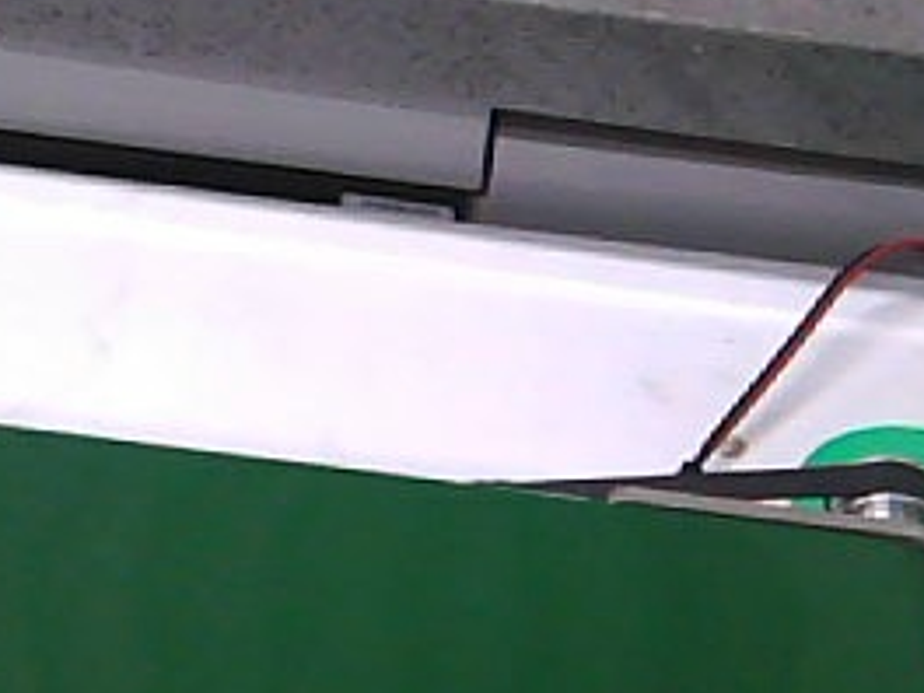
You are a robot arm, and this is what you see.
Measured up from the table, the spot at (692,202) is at 16 mm.
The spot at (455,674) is 64 mm above the table.
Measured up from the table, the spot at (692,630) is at 65 mm.
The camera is 355 mm above the table.
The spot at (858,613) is 66 mm above the table.
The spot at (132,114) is 21 mm above the table.
